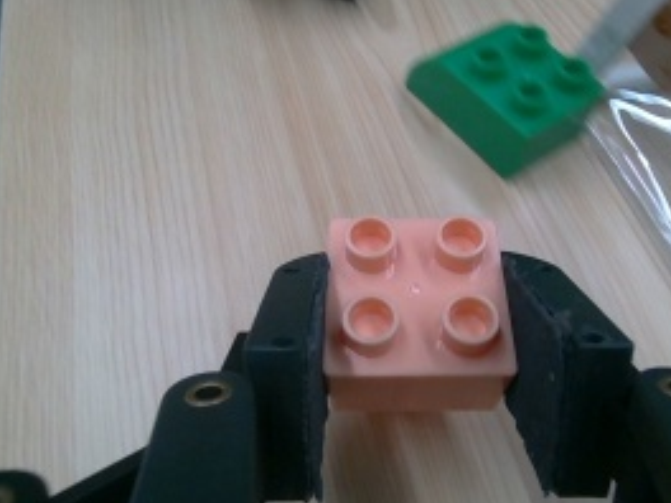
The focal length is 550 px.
Point [321, 308] is at a depth of 0.089 m.
From where the picture was taken, point [138, 107] is about 0.170 m away.
The distance separating point [321, 308] and point [138, 107] is roughly 0.112 m.
Point [463, 453] lies at roughly 0.116 m from the camera.
The distance between the camera and point [329, 133] comes out to 0.164 m.
The distance between the camera and point [568, 336] comes out to 0.071 m.
As the crow flies, point [618, 463] to point [463, 453] is 0.049 m.
The depth of point [573, 247] exceeds that of point [618, 463] by 0.072 m.
